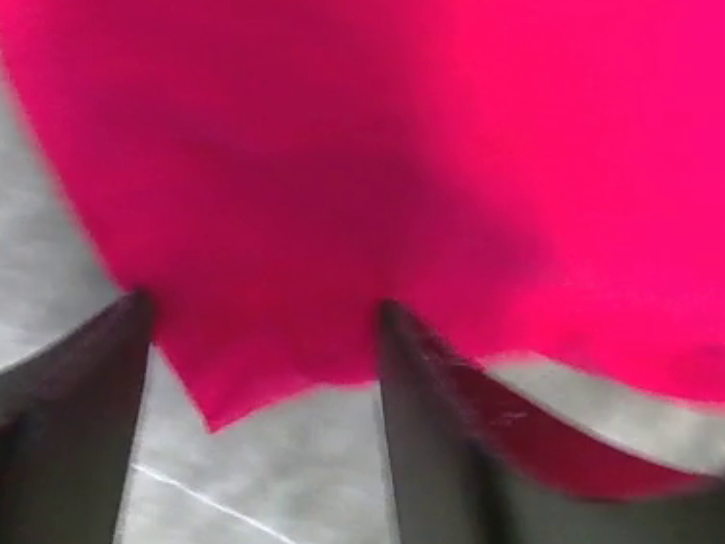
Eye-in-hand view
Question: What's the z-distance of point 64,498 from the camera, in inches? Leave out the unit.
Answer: 3.6

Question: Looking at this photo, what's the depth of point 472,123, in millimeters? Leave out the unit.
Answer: 139

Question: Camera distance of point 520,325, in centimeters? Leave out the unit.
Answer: 15.9

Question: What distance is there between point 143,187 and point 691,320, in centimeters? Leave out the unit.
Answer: 11.5

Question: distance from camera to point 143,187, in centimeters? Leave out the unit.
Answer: 13.3

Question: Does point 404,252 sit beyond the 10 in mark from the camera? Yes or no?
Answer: No

